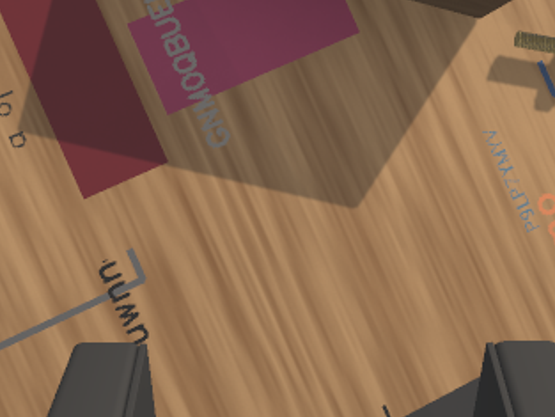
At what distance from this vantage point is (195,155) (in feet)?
0.913

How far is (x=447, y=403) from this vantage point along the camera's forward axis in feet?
0.953

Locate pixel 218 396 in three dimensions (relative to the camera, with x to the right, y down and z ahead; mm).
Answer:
(-19, 62, 281)

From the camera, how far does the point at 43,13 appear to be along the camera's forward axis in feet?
0.889

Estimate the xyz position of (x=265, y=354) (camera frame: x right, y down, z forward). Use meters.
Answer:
(-0.004, 0.049, 0.282)

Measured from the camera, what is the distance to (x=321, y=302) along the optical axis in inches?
11.20

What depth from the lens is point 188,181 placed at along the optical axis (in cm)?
27.8

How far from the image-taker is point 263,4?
0.919 feet

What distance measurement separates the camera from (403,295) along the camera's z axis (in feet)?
0.945

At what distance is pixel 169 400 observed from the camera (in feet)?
0.914

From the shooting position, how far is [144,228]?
0.277 m
